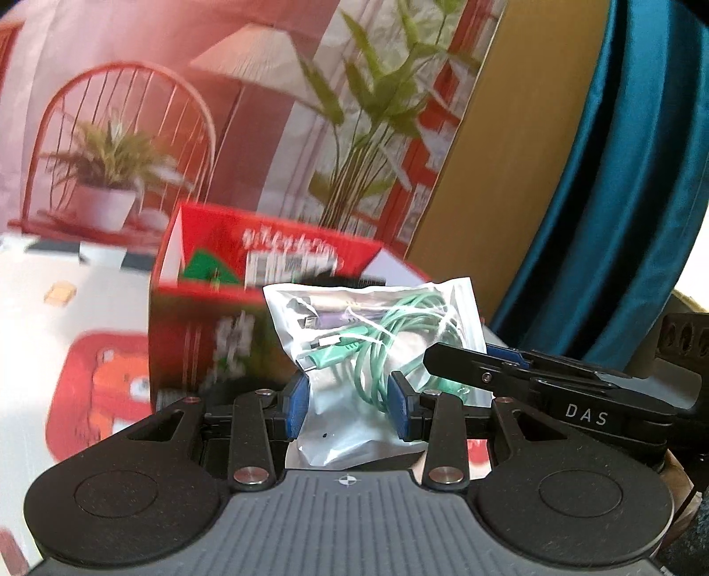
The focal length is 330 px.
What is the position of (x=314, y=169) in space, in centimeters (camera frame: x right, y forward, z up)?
(-7.3, 67.9, 27.0)

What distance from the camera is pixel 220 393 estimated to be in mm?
238

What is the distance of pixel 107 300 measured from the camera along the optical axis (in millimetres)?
346

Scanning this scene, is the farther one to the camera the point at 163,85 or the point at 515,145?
the point at 515,145

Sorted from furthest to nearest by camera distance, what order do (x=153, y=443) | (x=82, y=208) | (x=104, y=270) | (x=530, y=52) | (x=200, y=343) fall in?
(x=530, y=52), (x=82, y=208), (x=104, y=270), (x=200, y=343), (x=153, y=443)

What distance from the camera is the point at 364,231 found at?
79.7 centimetres

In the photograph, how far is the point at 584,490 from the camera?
44 mm

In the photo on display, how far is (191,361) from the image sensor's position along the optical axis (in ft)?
0.719

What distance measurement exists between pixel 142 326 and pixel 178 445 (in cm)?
34.1

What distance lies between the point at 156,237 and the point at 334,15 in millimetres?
609

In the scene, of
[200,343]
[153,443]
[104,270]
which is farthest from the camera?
[104,270]

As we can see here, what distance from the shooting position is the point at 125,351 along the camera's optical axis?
292 mm

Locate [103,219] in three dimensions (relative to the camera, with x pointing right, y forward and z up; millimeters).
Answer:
(-518, 545, 158)

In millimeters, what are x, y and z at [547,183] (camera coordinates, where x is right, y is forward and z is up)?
(578, 796, 322)

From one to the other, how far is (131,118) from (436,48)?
694 mm

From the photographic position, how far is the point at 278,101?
573 millimetres

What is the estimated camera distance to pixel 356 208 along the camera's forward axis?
0.760 m

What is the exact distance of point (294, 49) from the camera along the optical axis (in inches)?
20.66

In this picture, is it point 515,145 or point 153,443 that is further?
point 515,145

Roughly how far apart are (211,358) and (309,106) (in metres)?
0.576

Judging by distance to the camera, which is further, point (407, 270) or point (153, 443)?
point (407, 270)

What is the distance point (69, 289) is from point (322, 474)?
0.454 m

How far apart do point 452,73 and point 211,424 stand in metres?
0.869
